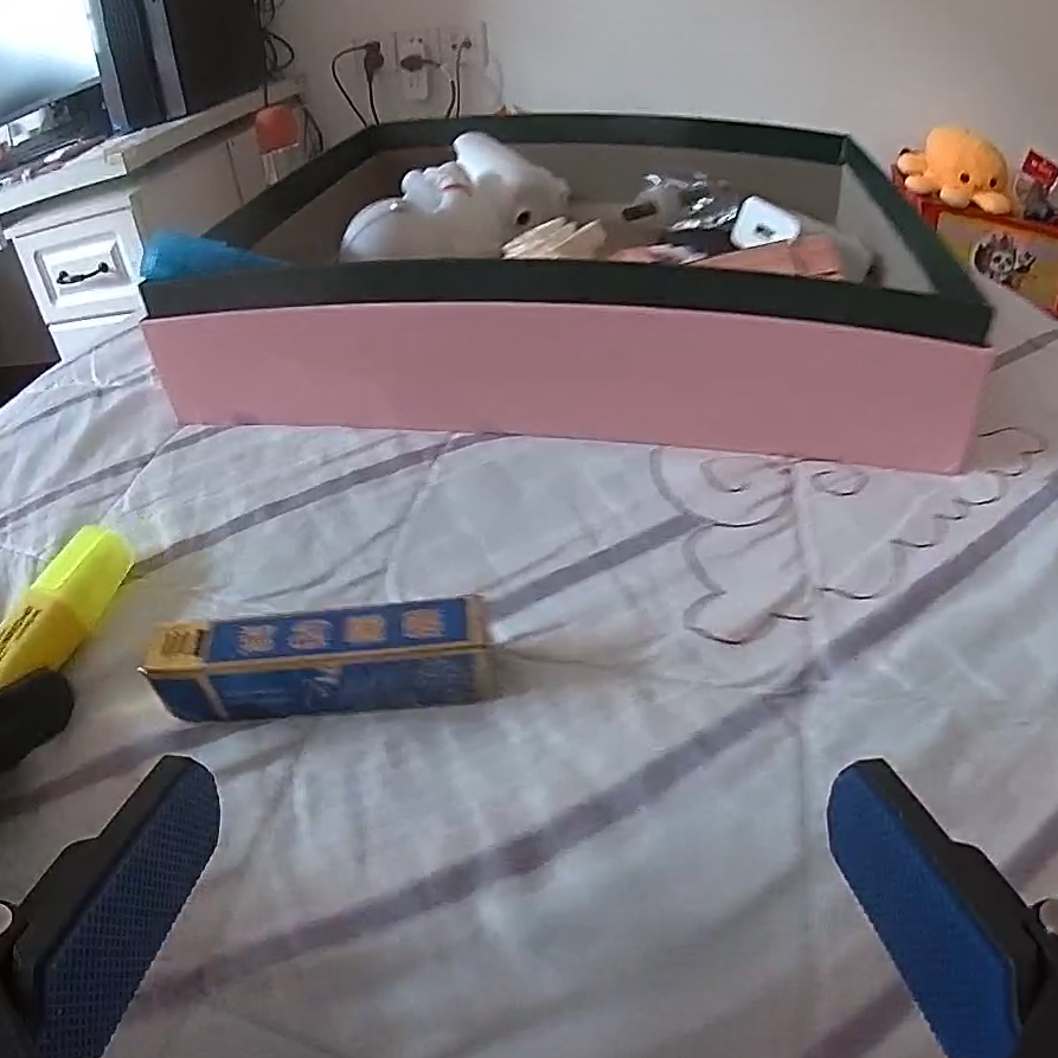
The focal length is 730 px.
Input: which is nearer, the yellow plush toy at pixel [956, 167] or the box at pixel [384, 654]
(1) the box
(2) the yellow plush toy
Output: 1
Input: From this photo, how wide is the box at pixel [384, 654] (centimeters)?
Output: 2.2cm
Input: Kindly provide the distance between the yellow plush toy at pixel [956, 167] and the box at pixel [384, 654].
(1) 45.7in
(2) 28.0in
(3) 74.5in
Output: 1
